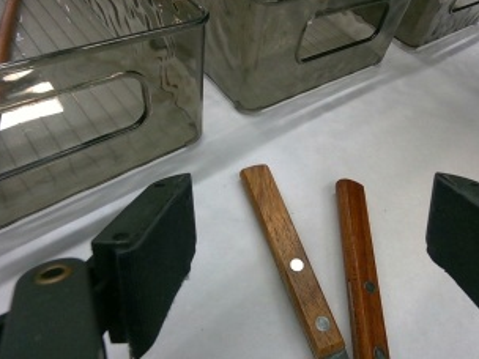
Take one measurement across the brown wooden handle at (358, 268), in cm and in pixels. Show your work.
Real span ≈ 1.3 cm
Endpoints: (346, 270), (374, 267)
Span in pixels = √((374 - 346)² + (270 - 267)²) = 28 px
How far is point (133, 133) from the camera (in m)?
0.158
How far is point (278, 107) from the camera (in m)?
0.232
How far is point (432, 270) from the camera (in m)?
0.176
